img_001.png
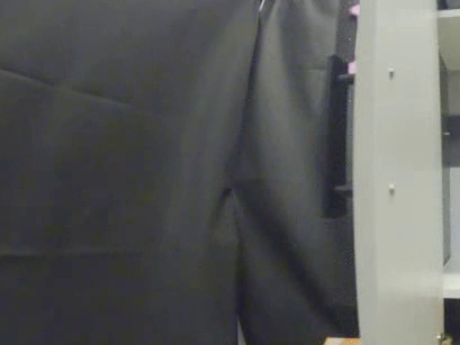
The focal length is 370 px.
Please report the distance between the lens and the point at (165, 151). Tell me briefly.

Depth: 101.7 cm.

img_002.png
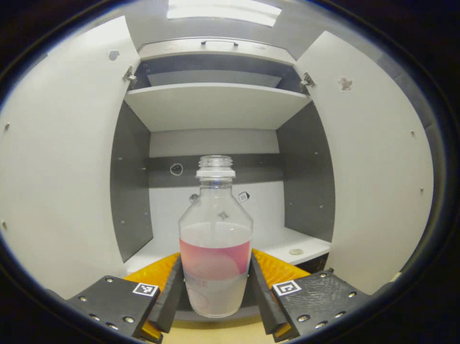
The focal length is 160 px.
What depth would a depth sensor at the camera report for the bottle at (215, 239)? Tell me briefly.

9.4 cm or so.

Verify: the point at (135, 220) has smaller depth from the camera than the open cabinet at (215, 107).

Yes.

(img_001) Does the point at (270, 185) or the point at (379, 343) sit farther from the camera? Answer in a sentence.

The point at (270, 185) is further.

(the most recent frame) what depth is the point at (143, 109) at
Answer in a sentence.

The point at (143, 109) sits about 36.2 cm away.

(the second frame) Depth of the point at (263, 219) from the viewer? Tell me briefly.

About 56.3 cm.

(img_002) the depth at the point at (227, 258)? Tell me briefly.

Roughly 9.3 cm.

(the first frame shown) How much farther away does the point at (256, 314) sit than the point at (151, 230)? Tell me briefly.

Close to 16.8 cm.

